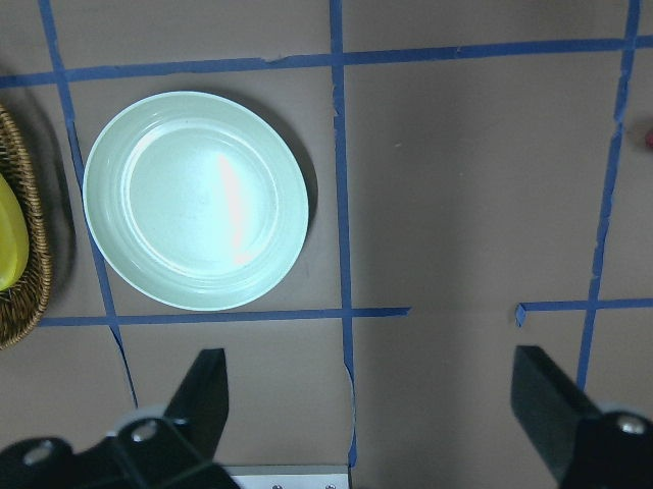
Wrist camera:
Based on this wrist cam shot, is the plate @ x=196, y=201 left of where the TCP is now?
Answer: yes
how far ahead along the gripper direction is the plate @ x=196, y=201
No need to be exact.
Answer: ~28 cm
